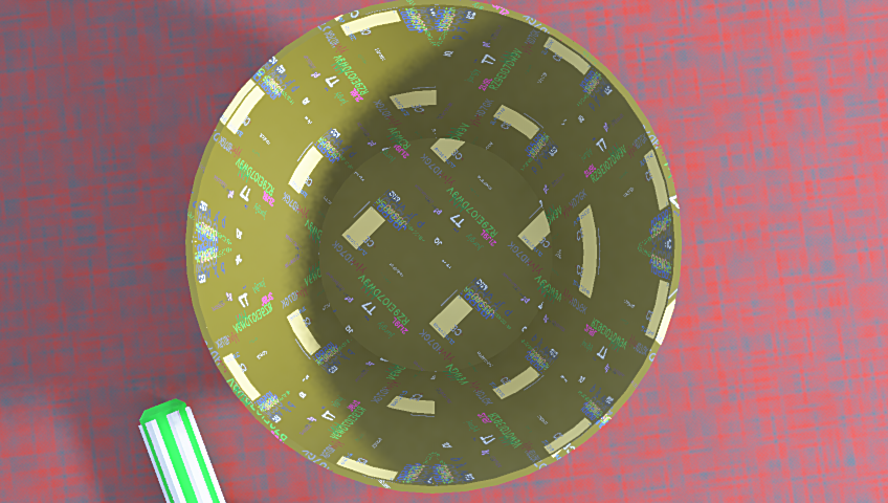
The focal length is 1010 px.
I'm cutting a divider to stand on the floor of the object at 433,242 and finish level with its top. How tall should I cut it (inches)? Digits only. 3
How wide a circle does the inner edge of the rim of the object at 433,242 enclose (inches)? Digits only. 6
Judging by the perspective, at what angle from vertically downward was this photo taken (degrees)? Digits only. 3
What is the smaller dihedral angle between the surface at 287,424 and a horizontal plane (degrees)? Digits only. 79
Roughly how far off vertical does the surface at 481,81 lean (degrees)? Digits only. 23
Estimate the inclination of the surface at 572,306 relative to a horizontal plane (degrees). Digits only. 63
